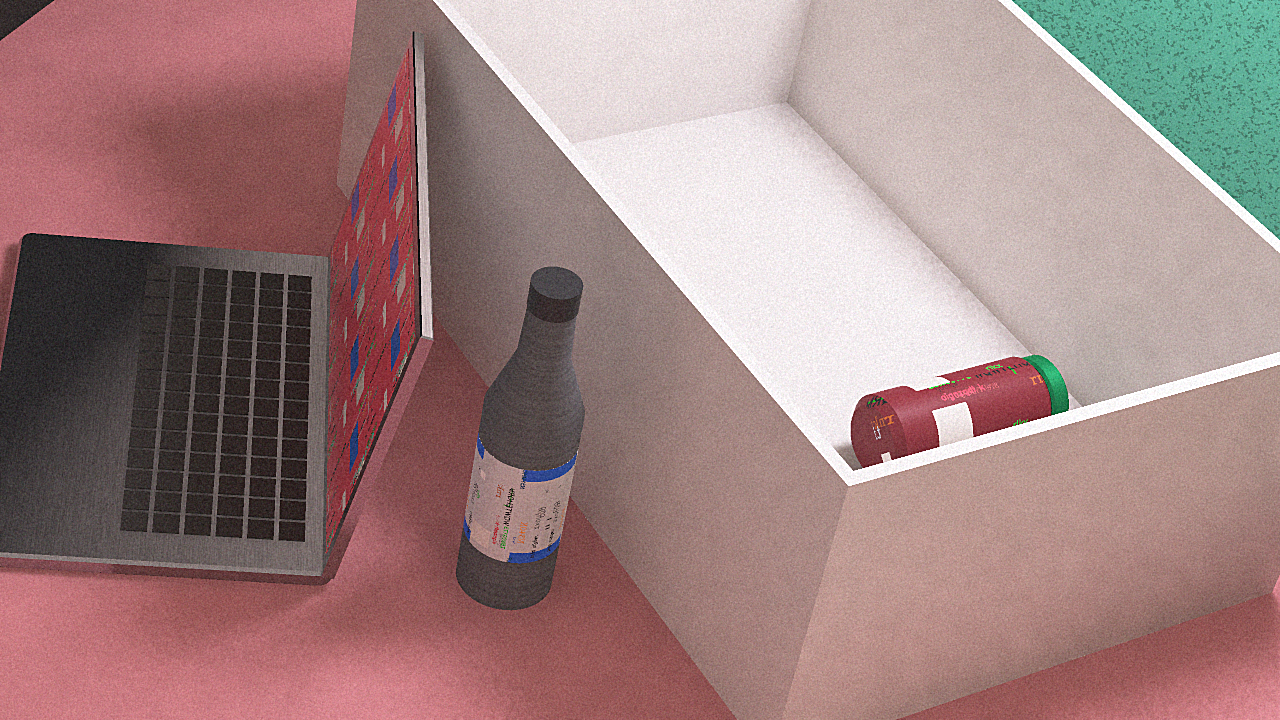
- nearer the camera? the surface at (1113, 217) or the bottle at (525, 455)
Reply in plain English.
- Comparing how far the surface at (1113, 217) and the bottle at (525, 455) are from the camera, the nearer is the bottle at (525, 455).
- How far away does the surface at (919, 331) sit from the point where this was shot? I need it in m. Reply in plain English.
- The distance between the camera and the surface at (919, 331) comes out to 1.88 meters.
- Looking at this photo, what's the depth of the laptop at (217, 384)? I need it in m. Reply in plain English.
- Looking through the camera, the laptop at (217, 384) is about 1.69 meters away.
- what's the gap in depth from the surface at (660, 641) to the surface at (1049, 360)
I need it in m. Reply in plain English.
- The depth offset of the surface at (1049, 360) relative to the surface at (660, 641) is 0.27 meters.
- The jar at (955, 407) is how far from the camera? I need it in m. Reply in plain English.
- The jar at (955, 407) is at a depth of 1.72 meters.
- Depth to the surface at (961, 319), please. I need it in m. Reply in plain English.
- The picture puts the surface at (961, 319) at a depth of 1.90 meters.
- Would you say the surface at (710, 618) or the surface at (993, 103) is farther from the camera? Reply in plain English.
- Between the surface at (710, 618) and the surface at (993, 103), the greater distance from the camera belongs to the surface at (993, 103).
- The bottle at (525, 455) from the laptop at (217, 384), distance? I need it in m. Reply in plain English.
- Straight-line distance, the bottle at (525, 455) to the laptop at (217, 384): 0.28 meters.
